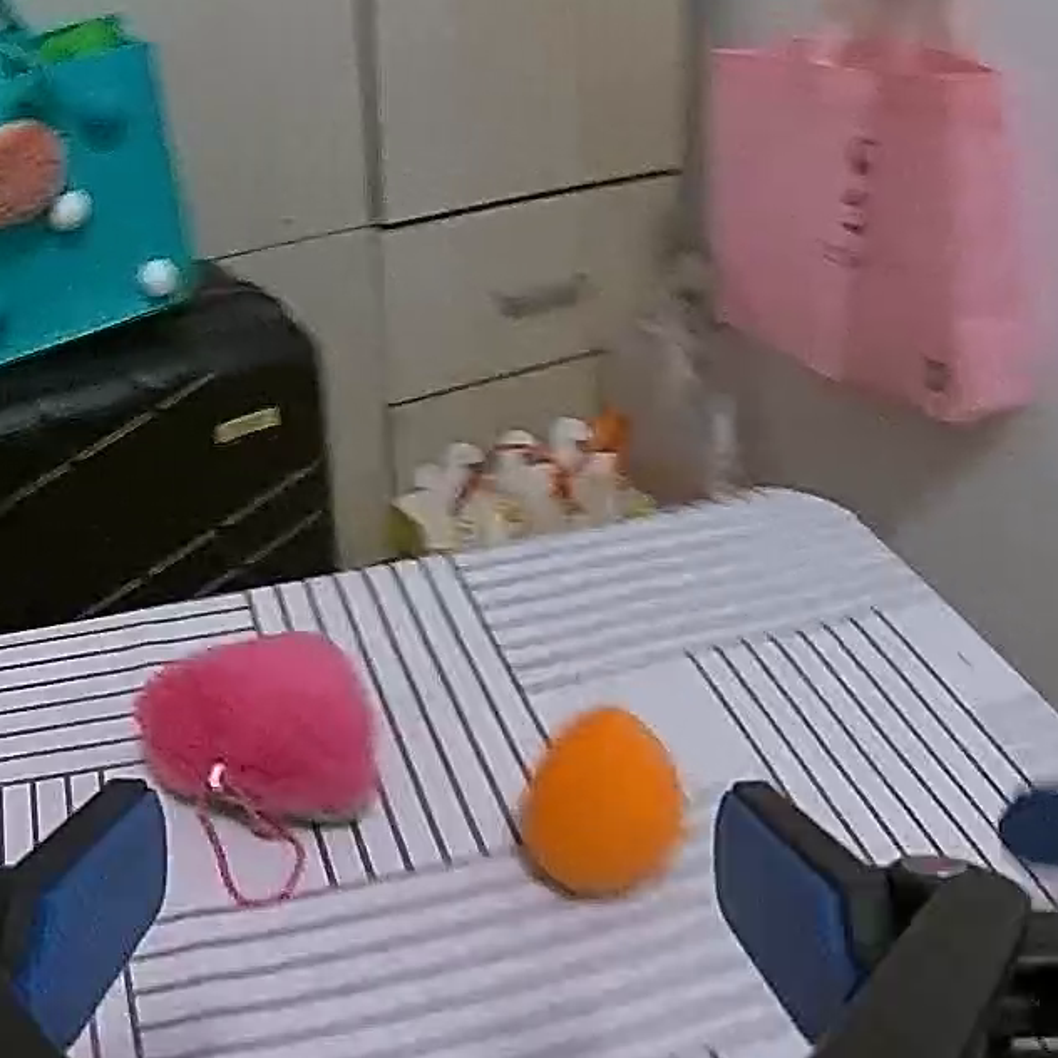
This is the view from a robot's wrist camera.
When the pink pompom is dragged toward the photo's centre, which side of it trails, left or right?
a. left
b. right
a
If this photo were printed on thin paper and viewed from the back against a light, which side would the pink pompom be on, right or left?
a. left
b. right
b
